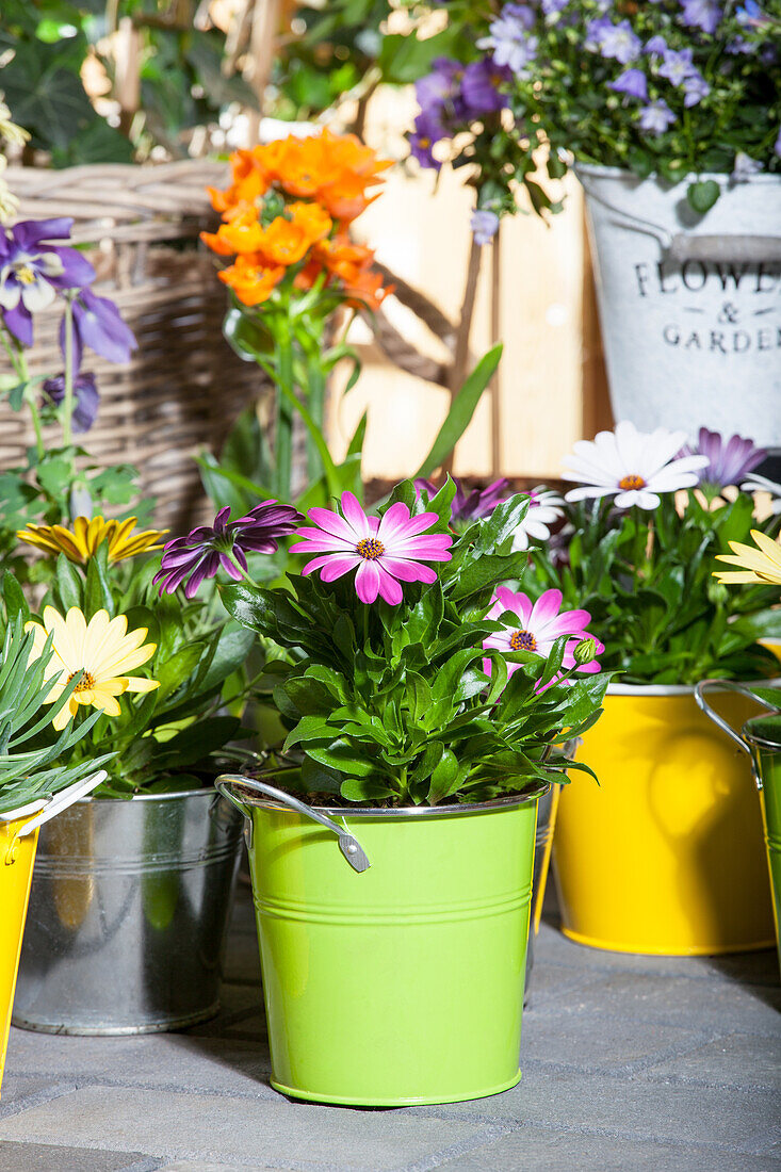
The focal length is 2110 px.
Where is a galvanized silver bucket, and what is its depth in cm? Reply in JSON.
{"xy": [128, 915], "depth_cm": 97.0}
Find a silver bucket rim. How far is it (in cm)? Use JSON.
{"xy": [412, 810], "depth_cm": 85.3}
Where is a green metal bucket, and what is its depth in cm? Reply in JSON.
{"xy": [391, 946], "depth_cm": 86.1}
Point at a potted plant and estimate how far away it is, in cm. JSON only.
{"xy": [406, 799], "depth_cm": 88.0}
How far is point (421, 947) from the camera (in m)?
0.862
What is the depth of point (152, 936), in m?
0.977
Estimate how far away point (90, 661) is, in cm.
90.8
